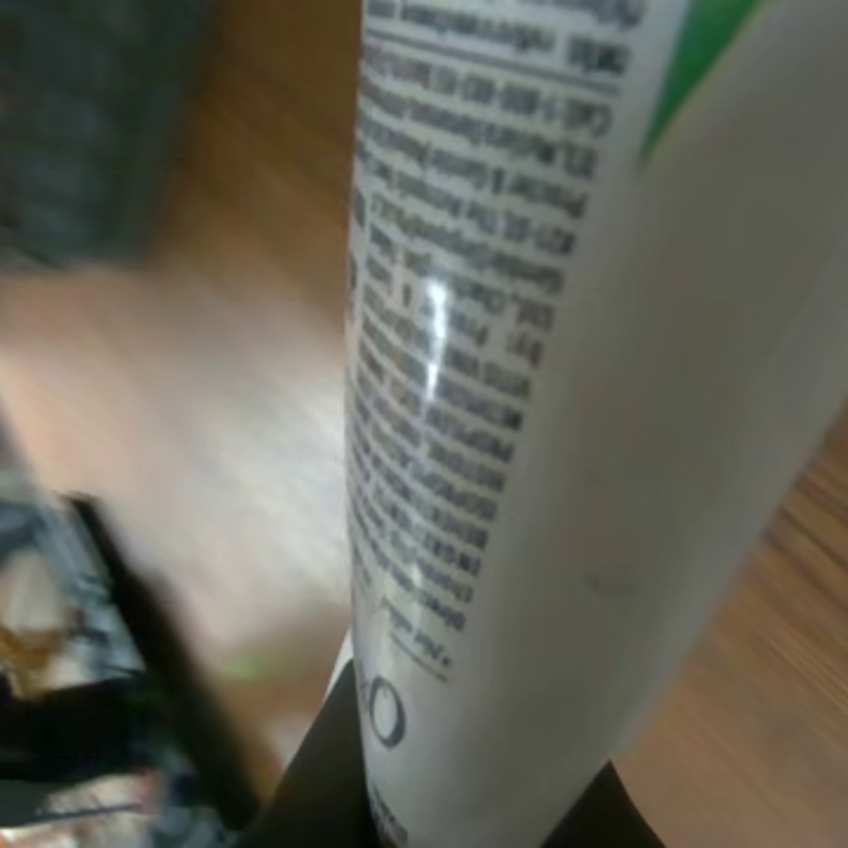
Along the gripper's own axes, the tube at (590, 354) is offset from the fingertips by 1.2 cm to the right, 5.2 cm up and 1.7 cm back.
